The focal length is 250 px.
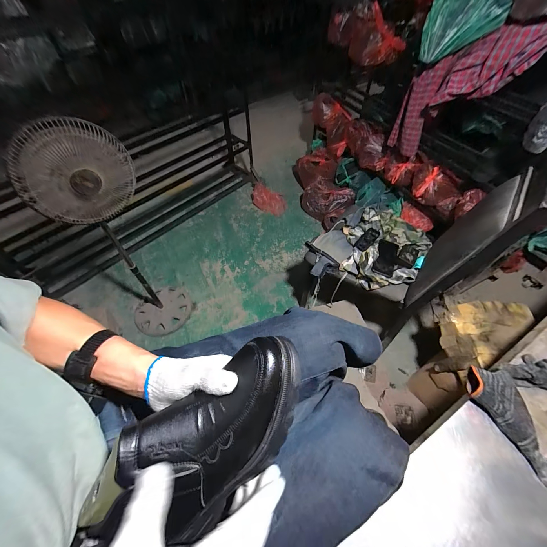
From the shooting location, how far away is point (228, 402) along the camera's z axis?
275 mm

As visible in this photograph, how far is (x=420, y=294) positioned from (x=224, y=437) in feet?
2.64

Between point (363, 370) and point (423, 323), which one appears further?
point (423, 323)

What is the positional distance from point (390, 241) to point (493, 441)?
29.16 inches

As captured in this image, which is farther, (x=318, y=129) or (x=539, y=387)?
(x=318, y=129)

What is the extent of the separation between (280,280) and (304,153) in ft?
4.16

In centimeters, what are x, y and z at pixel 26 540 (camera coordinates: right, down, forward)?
(-22.7, 24.6, 22.3)

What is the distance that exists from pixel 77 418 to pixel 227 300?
1.13 m

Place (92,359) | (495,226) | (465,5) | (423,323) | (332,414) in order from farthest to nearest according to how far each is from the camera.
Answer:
(423,323) > (465,5) > (495,226) > (332,414) > (92,359)

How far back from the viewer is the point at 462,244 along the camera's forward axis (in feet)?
2.43

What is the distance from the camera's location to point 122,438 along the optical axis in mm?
254

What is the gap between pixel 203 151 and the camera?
5.534 feet

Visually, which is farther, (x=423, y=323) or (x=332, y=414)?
(x=423, y=323)

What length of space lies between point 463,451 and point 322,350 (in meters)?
0.32

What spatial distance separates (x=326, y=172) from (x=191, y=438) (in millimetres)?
2029

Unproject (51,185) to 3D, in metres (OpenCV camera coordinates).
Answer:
(-0.550, -0.219, 0.611)

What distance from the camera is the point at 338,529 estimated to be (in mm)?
302

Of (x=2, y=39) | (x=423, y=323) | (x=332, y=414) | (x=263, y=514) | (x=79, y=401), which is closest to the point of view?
(x=263, y=514)

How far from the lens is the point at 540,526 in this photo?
0.37 meters

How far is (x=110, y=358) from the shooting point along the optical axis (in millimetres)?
330

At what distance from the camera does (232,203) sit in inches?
73.84

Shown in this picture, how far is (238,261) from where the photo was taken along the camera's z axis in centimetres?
156.3

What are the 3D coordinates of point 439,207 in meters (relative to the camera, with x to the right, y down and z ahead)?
(0.879, -0.350, 1.316)
